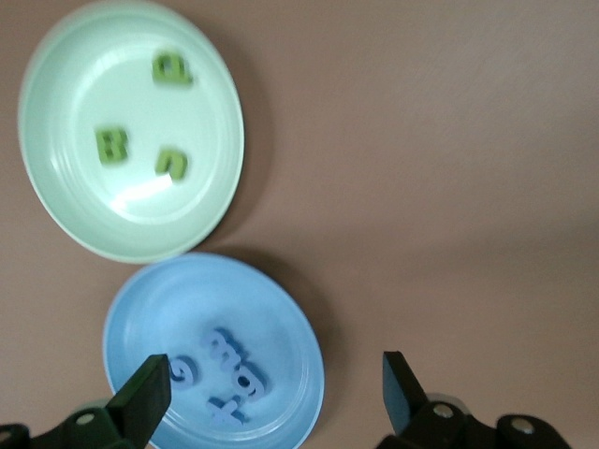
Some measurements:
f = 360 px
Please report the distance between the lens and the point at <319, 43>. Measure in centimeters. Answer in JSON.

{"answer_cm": 26.9}

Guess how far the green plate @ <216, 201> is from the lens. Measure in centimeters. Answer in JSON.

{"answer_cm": 28.5}

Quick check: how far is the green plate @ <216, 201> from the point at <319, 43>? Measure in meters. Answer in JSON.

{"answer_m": 0.143}

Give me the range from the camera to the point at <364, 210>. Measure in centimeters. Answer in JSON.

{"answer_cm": 28.1}

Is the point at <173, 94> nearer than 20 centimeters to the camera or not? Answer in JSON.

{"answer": false}

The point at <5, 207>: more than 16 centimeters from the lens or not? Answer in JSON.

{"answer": true}

